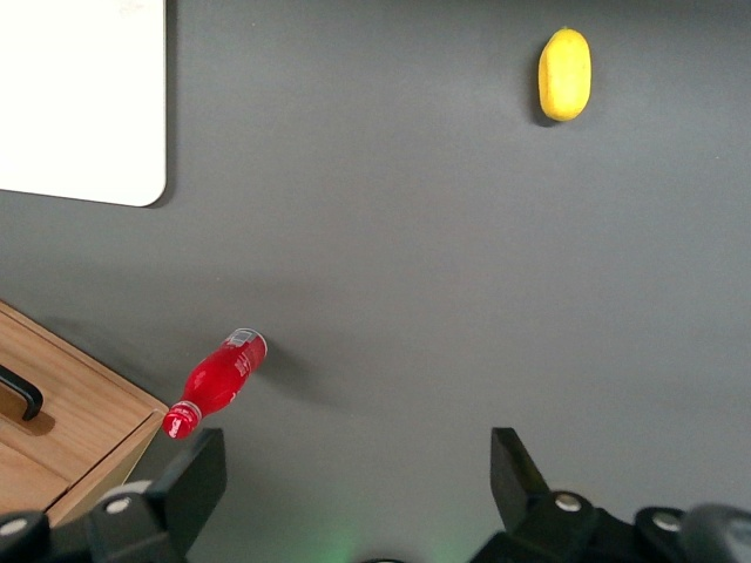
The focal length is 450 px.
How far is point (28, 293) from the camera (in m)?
0.570
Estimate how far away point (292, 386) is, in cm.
58.6
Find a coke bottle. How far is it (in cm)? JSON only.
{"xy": [217, 378], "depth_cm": 45.8}
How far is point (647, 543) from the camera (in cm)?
8.7
